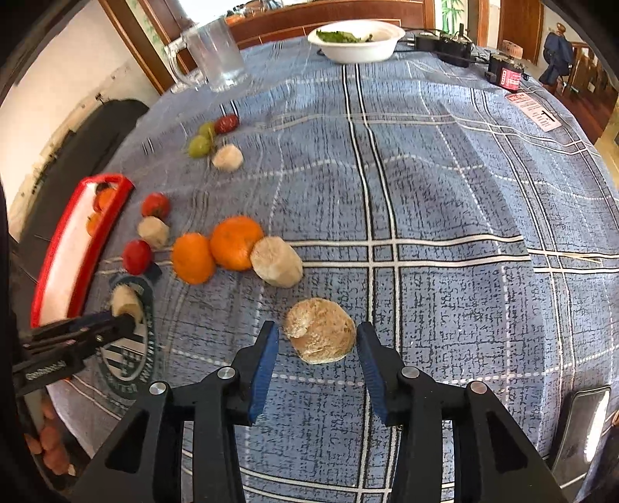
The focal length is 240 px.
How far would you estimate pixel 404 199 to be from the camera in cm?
15.5

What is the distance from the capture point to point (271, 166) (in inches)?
7.78

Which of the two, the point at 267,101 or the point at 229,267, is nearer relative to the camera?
the point at 229,267

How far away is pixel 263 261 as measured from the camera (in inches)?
5.22

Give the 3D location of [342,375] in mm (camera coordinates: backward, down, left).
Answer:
(-123, 61, -15)

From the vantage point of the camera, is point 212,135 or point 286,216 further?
point 212,135

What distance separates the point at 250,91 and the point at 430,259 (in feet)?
1.146

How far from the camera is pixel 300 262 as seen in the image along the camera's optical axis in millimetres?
147

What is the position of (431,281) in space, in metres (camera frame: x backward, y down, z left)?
(-0.131, 0.009, -0.069)

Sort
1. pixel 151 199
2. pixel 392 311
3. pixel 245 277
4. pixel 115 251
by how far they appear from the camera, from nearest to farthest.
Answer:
pixel 392 311 < pixel 245 277 < pixel 151 199 < pixel 115 251

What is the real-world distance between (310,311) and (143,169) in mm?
343

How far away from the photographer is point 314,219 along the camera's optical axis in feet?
0.542

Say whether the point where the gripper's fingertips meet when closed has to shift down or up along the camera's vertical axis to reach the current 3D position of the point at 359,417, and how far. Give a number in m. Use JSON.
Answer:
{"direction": "down", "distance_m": 0.047}

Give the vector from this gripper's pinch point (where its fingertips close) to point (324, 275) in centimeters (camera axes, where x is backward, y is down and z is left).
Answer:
(-2.0, -3.1, -0.4)

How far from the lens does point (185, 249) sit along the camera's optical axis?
0.476 feet

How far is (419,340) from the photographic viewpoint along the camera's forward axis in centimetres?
12.1

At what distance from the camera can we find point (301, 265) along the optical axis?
149 mm

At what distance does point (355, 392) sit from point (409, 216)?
11.7cm

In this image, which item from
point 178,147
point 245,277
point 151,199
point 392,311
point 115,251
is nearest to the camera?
point 392,311

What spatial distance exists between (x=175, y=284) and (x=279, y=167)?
0.133 meters

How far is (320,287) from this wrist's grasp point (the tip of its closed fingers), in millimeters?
30

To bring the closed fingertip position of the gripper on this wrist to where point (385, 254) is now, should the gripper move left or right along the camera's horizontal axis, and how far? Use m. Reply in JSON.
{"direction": "right", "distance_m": 0.043}

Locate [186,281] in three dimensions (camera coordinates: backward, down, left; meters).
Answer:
(-0.151, 0.010, 0.092)

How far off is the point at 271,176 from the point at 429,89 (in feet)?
0.703

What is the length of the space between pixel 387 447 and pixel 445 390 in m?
0.066

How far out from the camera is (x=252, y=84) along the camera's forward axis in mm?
295
